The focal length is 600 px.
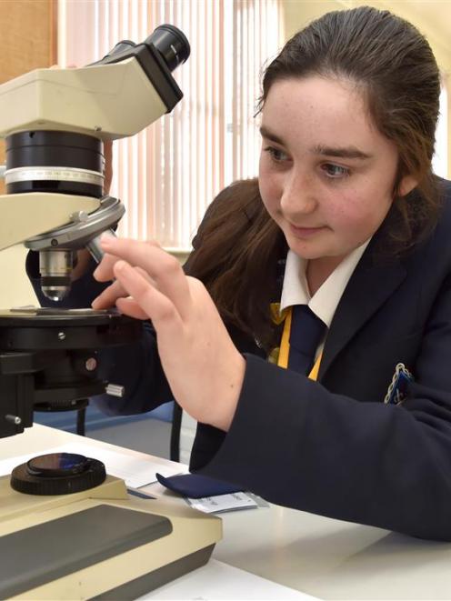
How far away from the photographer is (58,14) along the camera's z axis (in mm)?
2268

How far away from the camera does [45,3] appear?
7.23 feet

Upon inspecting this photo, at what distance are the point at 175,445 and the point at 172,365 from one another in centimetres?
132

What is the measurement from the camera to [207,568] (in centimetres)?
58

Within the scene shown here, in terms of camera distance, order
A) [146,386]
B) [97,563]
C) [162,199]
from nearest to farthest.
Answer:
[97,563]
[146,386]
[162,199]

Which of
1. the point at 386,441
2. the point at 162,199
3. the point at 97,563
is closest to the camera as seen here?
the point at 97,563

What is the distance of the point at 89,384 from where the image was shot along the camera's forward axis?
610 millimetres

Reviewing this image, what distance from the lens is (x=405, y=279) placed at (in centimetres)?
84

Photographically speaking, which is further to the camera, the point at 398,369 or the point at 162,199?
the point at 162,199

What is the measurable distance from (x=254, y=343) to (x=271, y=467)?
0.51 meters

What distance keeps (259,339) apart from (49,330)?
1.58 feet

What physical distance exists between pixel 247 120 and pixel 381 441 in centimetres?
290

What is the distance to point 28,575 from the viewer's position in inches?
18.1

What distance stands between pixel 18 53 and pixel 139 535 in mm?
2011

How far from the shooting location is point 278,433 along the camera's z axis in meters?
0.54

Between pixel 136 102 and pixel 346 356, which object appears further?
pixel 346 356

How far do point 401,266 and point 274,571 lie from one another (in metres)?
0.45

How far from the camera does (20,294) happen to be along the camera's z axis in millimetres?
825

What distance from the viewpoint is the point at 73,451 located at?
97 cm

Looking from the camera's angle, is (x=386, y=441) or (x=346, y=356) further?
(x=346, y=356)

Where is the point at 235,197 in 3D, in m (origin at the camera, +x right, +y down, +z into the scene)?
(0.02, -0.19, 1.13)

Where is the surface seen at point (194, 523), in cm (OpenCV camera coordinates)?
(-3, 21, 58)

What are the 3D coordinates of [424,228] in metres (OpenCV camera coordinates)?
(0.28, -0.10, 0.86)
